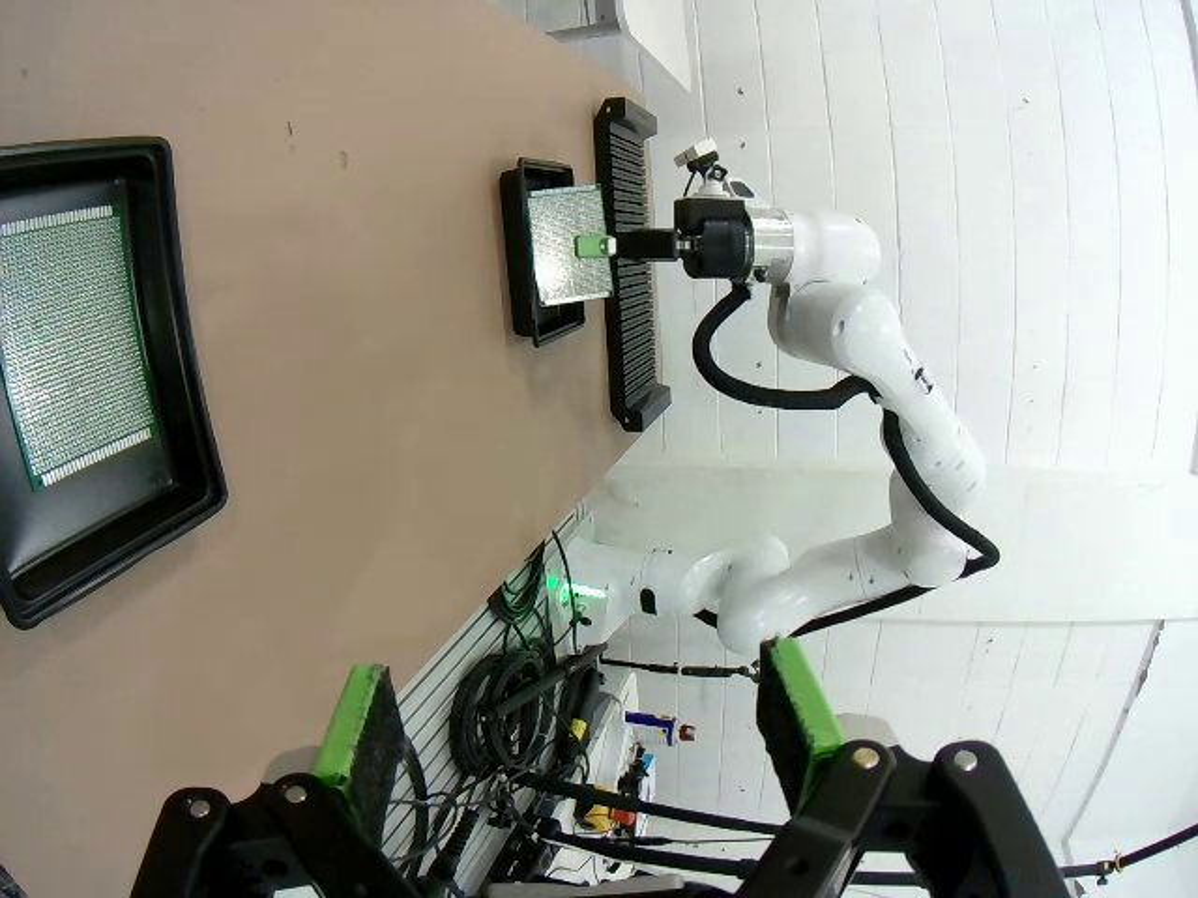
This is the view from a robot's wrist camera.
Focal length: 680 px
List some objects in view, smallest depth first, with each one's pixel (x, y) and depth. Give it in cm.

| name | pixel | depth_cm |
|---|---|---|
| black plastic tray | [60, 541] | 23.8 |
| small black box | [109, 457] | 26.5 |
| black plastic tray | [534, 320] | 65.2 |
| black slotted rack | [622, 128] | 90.0 |

